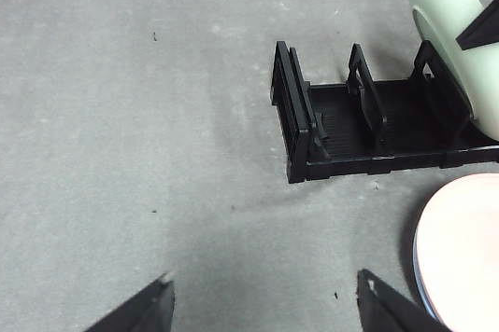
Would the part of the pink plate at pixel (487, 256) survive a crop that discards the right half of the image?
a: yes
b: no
b
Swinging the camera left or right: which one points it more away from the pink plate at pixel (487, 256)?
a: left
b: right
a
